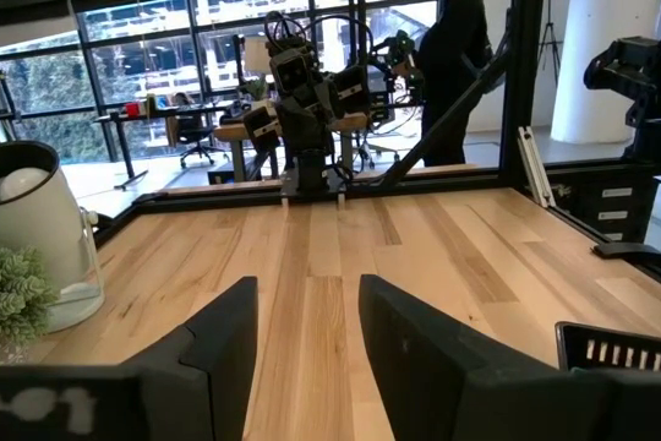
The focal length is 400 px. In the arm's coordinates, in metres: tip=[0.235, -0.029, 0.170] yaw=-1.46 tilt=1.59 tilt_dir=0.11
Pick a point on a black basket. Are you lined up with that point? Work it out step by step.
Black basket: pixel (595, 348)
Going straight down, the gripper lands: below the image
Offset right in the image ≈ 0.198 m
Offset up in the image ≈ 0.132 m
Image right, in the arm's axes = (cos(yaw), sin(yaw)) = (cos(-1.46), sin(-1.46)) = (0.111, -0.994)
Image up, in the arm's axes = (-sin(yaw), cos(yaw)) = (0.994, 0.111)
Move = offset right × image right + offset up × image up = 0.198 × (0.111, -0.994) + 0.132 × (0.994, 0.111) = (0.153, -0.182) m
New position = tip + move = (0.235, -0.029) + (0.153, -0.182) = (0.388, -0.211) m
Length of the move = √(0.153² + (-0.182)²) = 0.238 m
Lined up (within 0.02 m)? 0.238 ≥ 0.02, so no
